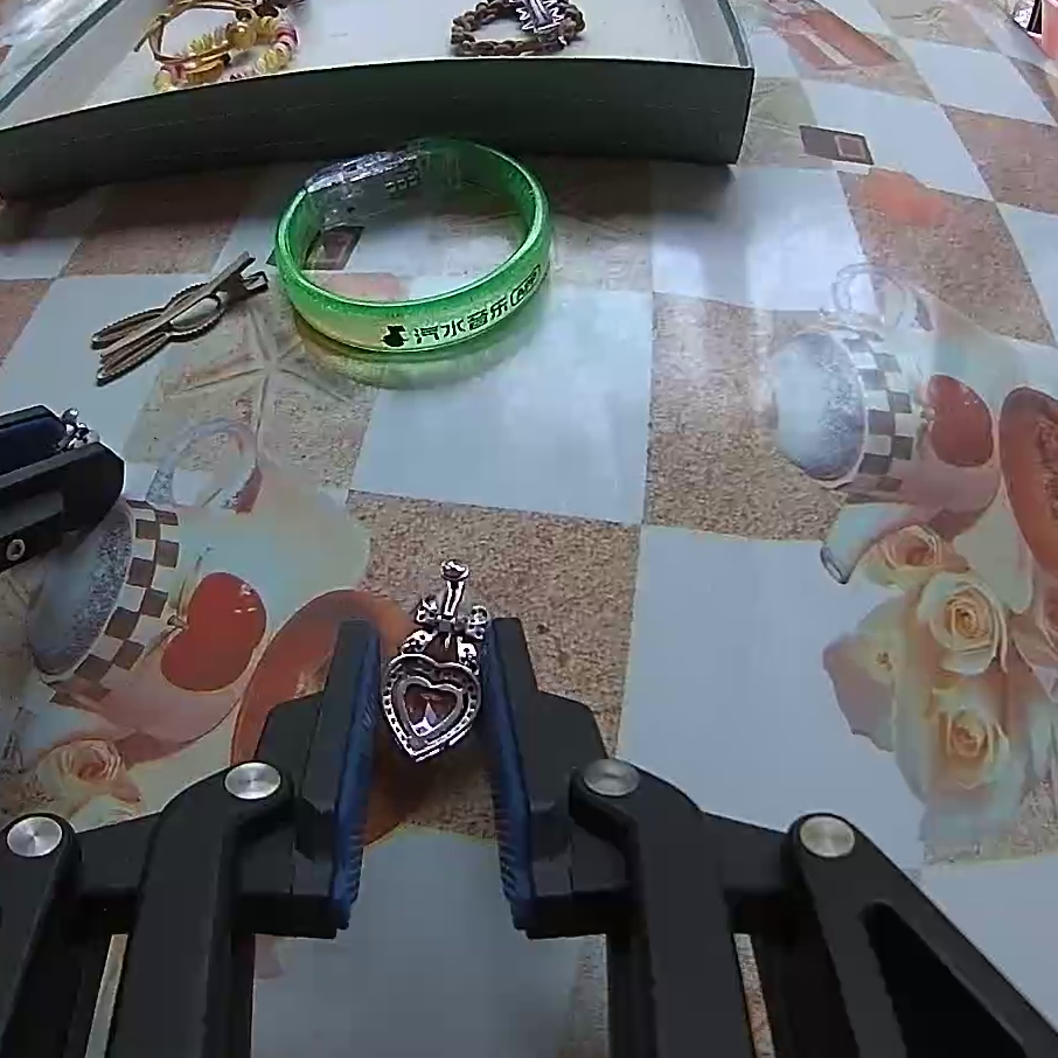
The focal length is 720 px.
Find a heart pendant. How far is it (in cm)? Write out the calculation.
Location: (427, 701)
Opposite edges: (407, 651), (453, 742)
Apparent size = √((453 - 407)² + (742 - 651)²) = 102 px
Physical size ≈ 1.8 cm
Distance = focal length · physical size / apparent size = 720 · 1.8 / 102 = 12.7 cm
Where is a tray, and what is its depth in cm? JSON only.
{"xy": [661, 79], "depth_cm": 17.6}
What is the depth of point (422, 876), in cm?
11.2
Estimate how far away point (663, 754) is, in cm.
11.6
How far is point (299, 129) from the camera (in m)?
0.213
